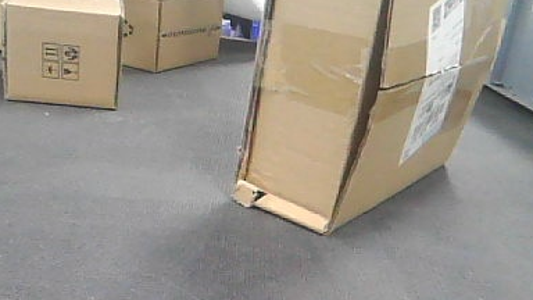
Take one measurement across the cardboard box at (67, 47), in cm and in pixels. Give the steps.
True size ~ 12.0 cm
Edges: (4, 42), (120, 52)
Size in pixels = sqrt((120 - 4)**2 + (52 - 42)**2) = 116 px
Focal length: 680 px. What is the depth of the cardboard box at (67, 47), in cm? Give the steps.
Distance from the camera = focal length * true size / size in pixels = 680 * 12.0 / 116 = 70.3 cm
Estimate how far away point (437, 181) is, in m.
0.677
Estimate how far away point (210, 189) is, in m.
0.589
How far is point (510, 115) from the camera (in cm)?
93.3
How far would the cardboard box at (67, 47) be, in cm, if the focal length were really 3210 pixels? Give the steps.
Distance from the camera = focal length * true size / size in pixels = 3210 * 12.0 / 116 = 332.1 cm
